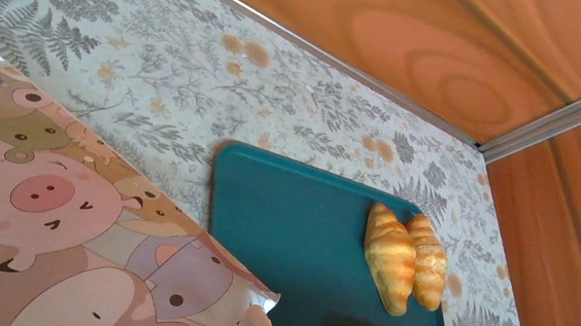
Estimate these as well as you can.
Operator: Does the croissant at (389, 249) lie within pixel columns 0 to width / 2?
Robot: no
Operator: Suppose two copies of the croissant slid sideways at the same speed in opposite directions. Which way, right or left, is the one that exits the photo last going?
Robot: left
